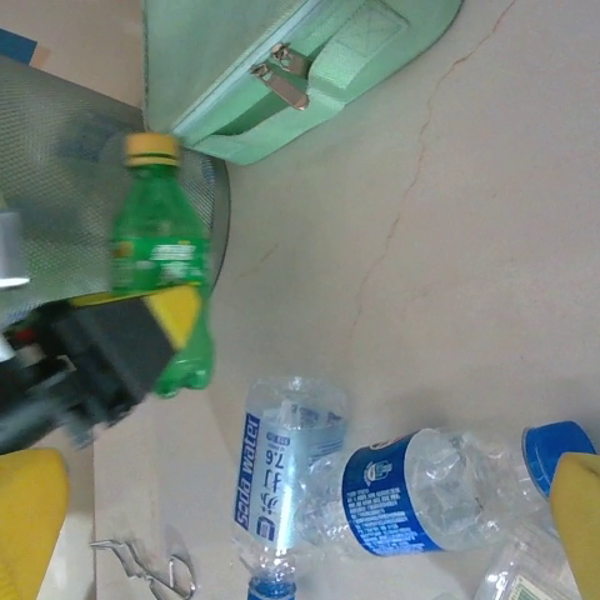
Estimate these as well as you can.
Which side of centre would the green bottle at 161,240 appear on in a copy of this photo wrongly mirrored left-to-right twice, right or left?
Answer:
left
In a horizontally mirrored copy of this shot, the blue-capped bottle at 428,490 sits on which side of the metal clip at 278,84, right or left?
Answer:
left
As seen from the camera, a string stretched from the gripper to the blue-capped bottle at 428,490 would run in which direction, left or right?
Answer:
right
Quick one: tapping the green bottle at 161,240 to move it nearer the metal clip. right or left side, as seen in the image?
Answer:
left
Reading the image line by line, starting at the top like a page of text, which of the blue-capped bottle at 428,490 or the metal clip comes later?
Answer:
the blue-capped bottle
